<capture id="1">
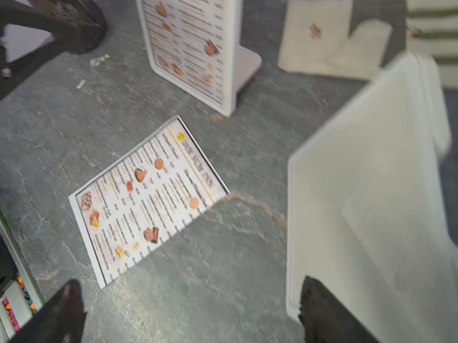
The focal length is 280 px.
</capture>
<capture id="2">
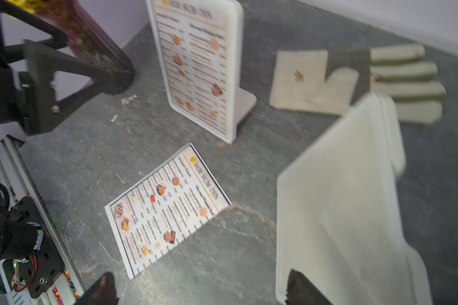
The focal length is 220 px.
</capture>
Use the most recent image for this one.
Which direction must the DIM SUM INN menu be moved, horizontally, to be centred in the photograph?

Right

